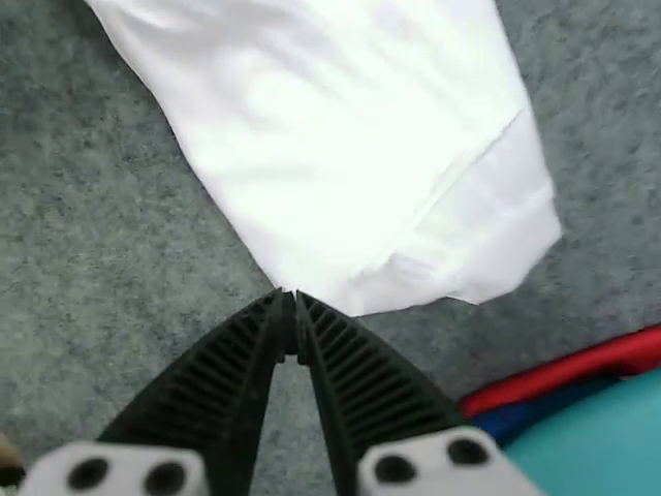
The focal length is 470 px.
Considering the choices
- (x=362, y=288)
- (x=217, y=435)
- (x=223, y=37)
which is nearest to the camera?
(x=217, y=435)

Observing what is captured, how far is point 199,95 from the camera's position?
0.585 ft

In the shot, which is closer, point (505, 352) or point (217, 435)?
point (217, 435)

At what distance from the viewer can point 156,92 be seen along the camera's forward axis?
17.7cm

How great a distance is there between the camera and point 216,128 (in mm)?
183

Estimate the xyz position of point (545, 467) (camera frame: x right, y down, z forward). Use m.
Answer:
(0.090, 0.092, 0.191)

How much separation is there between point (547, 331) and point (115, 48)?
0.23m

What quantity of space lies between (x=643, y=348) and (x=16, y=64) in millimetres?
298

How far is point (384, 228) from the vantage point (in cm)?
19.8

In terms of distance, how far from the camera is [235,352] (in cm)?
10.6

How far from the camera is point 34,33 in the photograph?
0.17 metres

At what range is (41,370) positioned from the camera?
0.706 ft

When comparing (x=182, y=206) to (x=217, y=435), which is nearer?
(x=217, y=435)

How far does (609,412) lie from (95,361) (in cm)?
22.1

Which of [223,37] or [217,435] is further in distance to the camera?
[223,37]

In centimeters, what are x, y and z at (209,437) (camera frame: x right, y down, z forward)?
(-2.0, 3.4, 8.2)

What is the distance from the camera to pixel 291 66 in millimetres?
177

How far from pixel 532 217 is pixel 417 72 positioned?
0.08m

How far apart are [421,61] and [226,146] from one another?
0.270 feet

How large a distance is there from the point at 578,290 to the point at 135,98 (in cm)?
21.6

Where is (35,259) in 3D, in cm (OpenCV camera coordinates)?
(-12.0, 0.8, 19.6)

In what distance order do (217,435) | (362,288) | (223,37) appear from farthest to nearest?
(362,288) → (223,37) → (217,435)

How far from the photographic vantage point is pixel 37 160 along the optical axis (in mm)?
182
